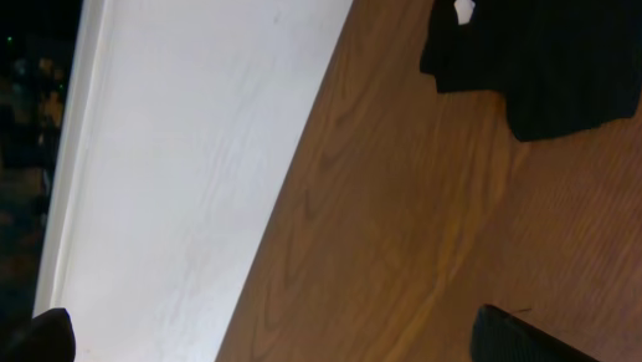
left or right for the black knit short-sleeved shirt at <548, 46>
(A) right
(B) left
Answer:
(A)
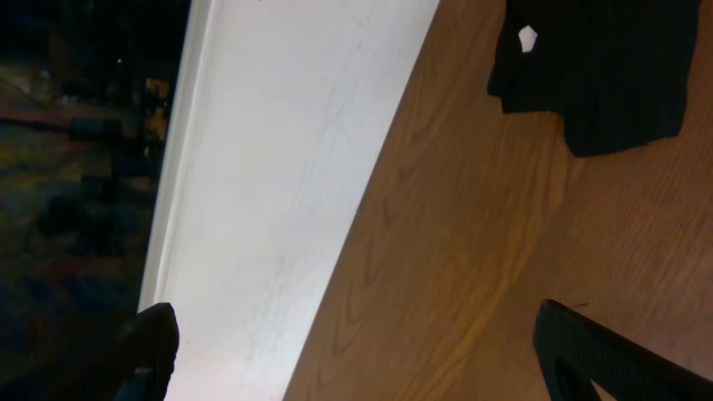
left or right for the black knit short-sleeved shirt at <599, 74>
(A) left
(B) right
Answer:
(B)
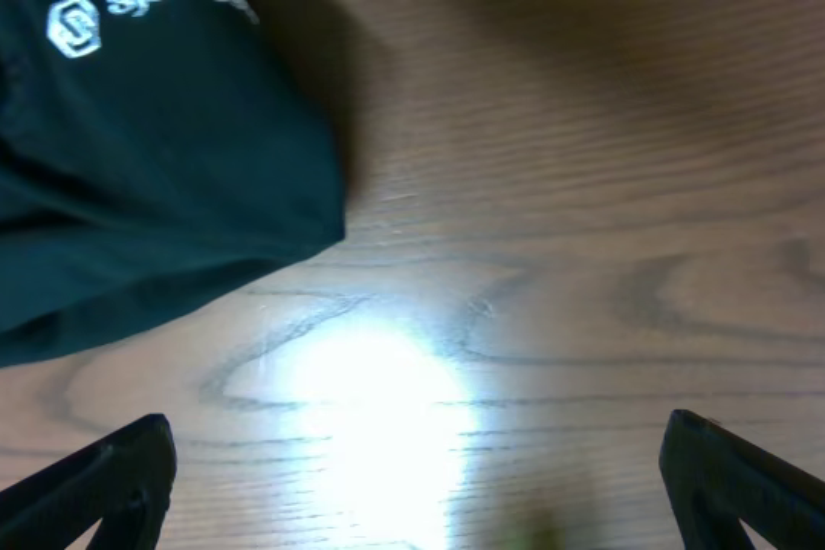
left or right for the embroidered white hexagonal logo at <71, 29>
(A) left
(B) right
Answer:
(A)
